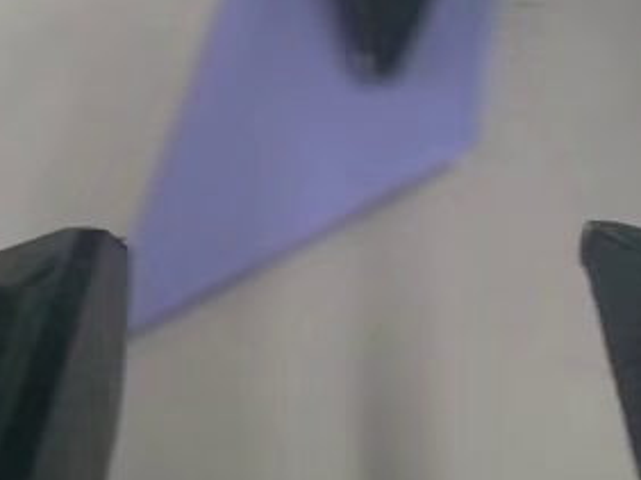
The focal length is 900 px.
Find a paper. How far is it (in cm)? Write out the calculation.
Location: (307, 121)
Edges: (192, 81), (432, 173)
Span in the image = √((432 − 192)² + (173 − 81)²) = 257 px
True span ≈ 6.7 cm
Distance from the camera = focal length × true span ÷ span in the image = 900 × 6.7 ÷ 257 = 23.5 cm
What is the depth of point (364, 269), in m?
0.206
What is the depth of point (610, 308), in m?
0.095
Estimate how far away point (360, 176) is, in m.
0.218
